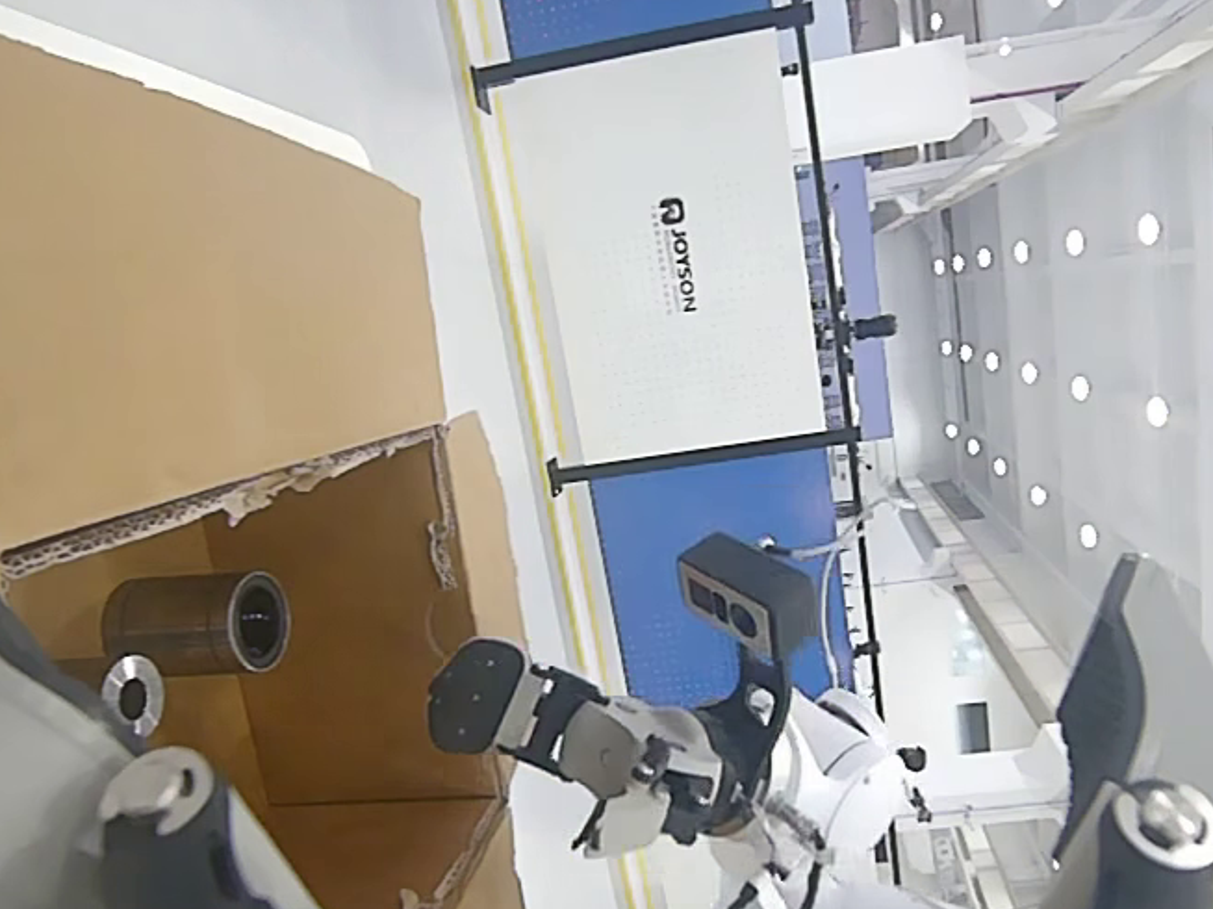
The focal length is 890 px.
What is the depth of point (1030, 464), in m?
7.648
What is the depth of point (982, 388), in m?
7.618
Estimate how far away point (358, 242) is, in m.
0.370
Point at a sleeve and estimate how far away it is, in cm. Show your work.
Pixel: (201, 626)
Edges: (193, 573), (197, 675)
Apparent span = √((197 − 193)² + (675 − 573)²) = 102 px
Physical span ≈ 5.2 cm
Depth = focal length × physical span ÷ apparent span = 890 × 5.2 ÷ 102 = 45.4 cm
